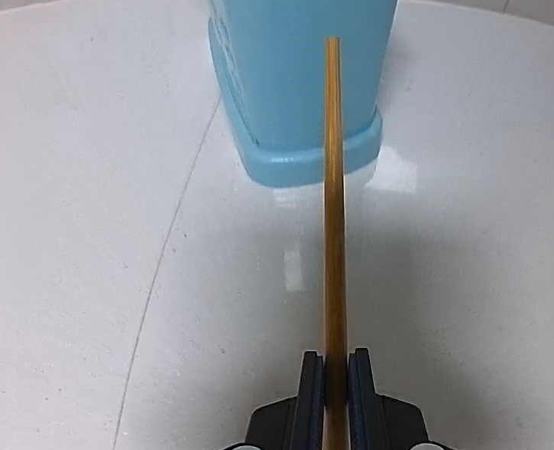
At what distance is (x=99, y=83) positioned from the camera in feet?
1.01

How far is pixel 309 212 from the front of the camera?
237 millimetres

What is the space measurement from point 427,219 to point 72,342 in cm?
18.6

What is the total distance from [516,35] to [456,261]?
0.22 m

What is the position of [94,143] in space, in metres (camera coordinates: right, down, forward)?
(-0.114, -0.051, 0.276)

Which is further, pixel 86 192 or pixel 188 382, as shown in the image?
pixel 86 192

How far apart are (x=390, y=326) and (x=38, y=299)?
0.18 meters

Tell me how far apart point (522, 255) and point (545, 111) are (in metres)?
0.12

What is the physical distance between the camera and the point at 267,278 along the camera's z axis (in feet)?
0.72

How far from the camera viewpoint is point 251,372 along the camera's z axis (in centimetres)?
19.6

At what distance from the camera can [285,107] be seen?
0.678 feet

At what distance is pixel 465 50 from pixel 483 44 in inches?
0.76

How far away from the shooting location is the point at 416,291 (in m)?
0.21

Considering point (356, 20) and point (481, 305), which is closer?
point (356, 20)

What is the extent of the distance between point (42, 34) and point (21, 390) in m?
0.31

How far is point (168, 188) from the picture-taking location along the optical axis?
0.25 m

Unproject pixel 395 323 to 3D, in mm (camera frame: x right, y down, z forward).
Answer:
(53, 44, 202)

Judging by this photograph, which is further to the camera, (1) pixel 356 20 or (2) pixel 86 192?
(2) pixel 86 192

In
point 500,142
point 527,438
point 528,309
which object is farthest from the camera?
point 500,142

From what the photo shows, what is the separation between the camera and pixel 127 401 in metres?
0.19

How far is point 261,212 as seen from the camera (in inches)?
9.39

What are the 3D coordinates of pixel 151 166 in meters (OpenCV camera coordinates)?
(-0.072, -0.033, 0.261)

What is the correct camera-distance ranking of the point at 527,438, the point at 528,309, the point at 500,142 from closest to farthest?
the point at 527,438
the point at 528,309
the point at 500,142
